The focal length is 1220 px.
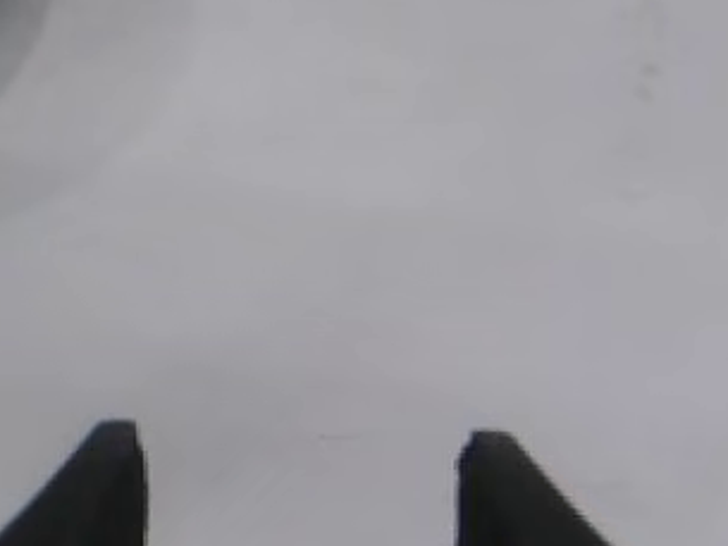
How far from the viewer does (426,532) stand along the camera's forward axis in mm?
344

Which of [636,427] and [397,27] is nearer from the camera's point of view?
[636,427]

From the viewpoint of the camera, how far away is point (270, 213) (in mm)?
395

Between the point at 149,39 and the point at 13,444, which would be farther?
the point at 149,39

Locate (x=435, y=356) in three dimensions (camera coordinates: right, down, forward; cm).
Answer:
(2.1, 2.5, 37.1)

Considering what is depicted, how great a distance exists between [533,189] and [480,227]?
24mm

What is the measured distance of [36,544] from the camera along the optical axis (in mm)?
95

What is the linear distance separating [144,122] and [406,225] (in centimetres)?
9.7

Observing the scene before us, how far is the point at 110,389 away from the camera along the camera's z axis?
0.360 m

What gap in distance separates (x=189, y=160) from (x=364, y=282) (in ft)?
0.241

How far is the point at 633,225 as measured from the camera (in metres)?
0.399

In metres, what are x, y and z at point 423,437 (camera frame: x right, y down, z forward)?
(0.017, 0.047, 0.358)

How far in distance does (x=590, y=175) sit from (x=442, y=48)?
7.1 cm

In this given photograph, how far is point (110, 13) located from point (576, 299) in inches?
7.65

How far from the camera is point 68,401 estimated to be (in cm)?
35.8

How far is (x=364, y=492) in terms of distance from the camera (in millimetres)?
349

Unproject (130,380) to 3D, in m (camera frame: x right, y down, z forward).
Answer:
(-0.069, 0.032, 0.362)

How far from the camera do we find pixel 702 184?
0.408 meters

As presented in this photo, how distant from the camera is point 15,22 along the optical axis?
43.0 centimetres

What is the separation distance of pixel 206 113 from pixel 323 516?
0.147 metres
